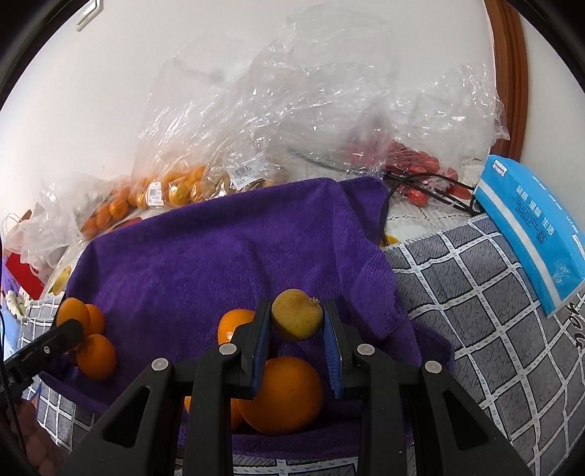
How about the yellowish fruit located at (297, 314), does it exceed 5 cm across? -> No.
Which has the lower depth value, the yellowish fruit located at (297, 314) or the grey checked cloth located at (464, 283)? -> The yellowish fruit.
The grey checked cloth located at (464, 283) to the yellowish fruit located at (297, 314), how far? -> 0.133 m.
